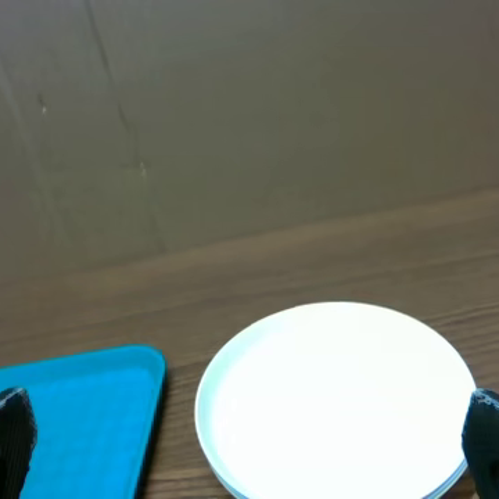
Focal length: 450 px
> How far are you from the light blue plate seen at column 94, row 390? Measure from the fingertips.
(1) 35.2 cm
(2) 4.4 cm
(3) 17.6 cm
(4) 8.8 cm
1
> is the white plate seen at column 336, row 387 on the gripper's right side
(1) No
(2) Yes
2
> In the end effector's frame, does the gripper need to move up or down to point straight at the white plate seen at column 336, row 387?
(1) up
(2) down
2
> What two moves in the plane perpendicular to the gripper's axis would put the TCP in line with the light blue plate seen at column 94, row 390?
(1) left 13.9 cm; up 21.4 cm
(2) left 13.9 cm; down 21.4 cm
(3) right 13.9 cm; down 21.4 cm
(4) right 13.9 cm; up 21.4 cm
2
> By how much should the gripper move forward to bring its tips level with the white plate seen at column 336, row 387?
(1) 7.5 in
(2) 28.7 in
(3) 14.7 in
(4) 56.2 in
1
